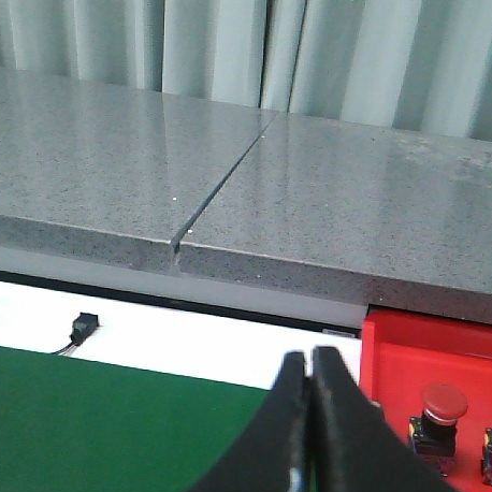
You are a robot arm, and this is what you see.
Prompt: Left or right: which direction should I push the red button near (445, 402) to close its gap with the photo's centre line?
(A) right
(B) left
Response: B

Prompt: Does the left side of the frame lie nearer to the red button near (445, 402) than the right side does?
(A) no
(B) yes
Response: A

